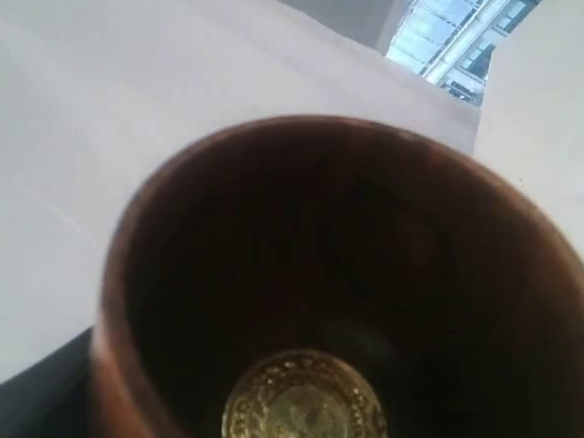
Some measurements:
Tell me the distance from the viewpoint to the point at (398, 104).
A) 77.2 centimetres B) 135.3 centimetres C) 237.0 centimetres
A
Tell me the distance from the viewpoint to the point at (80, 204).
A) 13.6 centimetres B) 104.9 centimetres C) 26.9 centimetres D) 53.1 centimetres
D
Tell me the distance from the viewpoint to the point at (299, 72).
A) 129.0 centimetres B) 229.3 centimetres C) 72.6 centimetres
C
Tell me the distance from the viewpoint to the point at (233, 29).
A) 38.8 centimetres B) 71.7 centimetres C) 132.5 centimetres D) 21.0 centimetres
B
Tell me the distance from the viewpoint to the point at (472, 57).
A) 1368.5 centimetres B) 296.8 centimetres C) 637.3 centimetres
B
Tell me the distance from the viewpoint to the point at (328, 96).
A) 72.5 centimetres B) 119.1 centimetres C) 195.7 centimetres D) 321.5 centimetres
A
